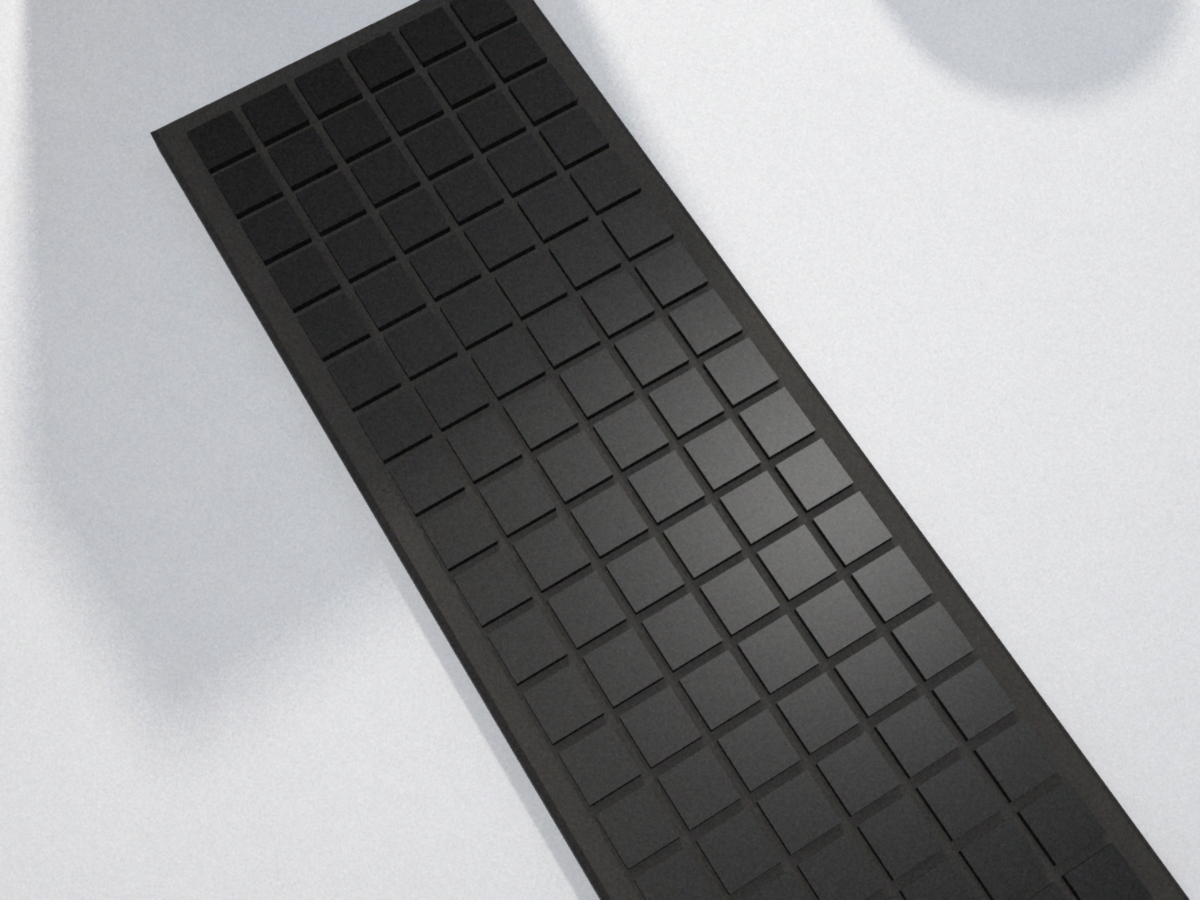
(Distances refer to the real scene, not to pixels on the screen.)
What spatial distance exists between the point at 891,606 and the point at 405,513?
0.455ft

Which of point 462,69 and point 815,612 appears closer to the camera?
point 815,612

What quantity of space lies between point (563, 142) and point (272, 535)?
5.93 inches

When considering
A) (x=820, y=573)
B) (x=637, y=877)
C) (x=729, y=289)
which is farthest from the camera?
(x=729, y=289)

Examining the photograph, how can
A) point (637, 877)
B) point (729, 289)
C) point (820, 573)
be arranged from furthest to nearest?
point (729, 289) → point (820, 573) → point (637, 877)

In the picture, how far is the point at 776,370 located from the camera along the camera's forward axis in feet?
1.45

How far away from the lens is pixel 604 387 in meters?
0.44

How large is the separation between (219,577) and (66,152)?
6.20 inches

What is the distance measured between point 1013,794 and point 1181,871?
5.4 cm

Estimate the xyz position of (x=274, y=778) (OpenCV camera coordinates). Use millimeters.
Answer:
(-90, 91, 413)

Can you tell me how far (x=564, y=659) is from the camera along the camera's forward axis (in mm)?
411

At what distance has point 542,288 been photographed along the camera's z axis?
0.45 metres

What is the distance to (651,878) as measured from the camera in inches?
15.22

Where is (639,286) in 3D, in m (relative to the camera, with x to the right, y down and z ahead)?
(0.012, -0.049, 0.453)

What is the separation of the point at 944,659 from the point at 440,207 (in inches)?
7.98

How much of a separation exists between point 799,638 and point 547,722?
2.85 inches

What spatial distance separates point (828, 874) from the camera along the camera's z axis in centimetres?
38.7

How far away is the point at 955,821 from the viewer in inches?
15.41

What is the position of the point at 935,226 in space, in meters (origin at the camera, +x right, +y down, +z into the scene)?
(0.107, -0.071, 0.476)

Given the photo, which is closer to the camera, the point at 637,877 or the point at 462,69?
the point at 637,877

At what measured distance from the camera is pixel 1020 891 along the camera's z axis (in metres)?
0.39

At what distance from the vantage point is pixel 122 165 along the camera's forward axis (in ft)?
1.60
